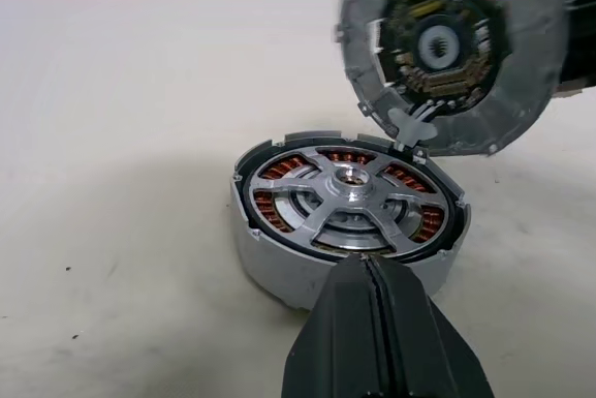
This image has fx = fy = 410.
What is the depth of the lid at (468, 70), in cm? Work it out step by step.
True size ~ 7.7 cm
Edge pixels: (345, 70), (561, 70)
Size in the image = 561 - 345 = 216 px
Depth = focal length * true size / size in the image = 410 * 7.7 / 216 = 14.6 cm
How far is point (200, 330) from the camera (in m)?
0.133
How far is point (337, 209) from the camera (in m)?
0.145
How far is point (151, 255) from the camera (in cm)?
15.4
